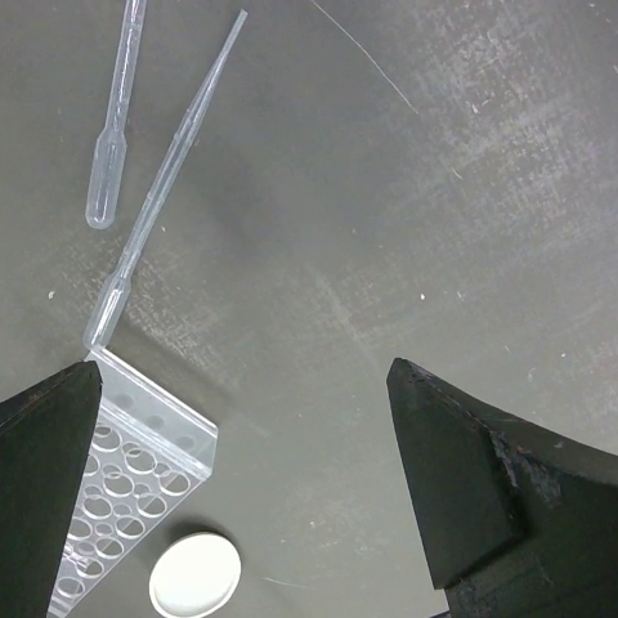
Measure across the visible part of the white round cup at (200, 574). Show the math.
Real span ≈ 5.2 cm
Endpoints: (151, 574), (240, 574)
Span in the image = 240 - 151 = 89 px
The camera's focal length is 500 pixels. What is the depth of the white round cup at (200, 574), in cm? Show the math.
Distance from the camera = focal length · real span / span in the image = 500 · 5.2 / 89 = 29.2 cm
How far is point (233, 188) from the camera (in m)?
0.209
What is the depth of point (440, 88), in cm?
19.0
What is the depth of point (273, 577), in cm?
29.8
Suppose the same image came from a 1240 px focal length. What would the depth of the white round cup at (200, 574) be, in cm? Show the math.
Distance from the camera = focal length · real span / span in the image = 1240 · 5.2 / 89 = 72.4 cm
